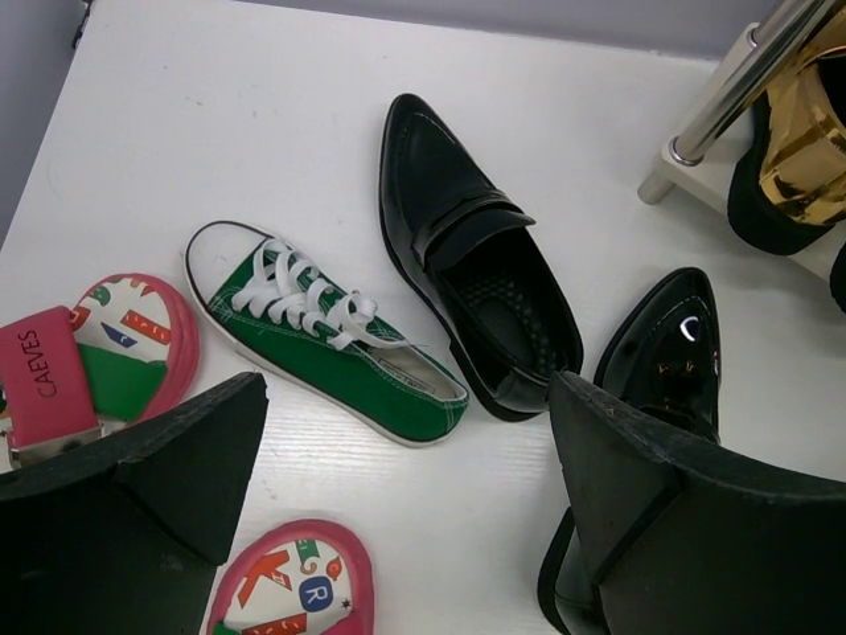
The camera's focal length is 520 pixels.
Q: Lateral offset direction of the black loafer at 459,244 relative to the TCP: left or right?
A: right
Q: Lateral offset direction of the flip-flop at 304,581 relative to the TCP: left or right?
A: left
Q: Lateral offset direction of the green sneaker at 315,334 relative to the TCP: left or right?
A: left
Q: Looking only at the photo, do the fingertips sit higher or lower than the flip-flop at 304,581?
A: higher
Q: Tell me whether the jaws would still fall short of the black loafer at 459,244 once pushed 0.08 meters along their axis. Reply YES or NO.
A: YES
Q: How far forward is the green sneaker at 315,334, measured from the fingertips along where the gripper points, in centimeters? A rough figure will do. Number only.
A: 15
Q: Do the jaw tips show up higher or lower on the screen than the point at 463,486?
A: higher
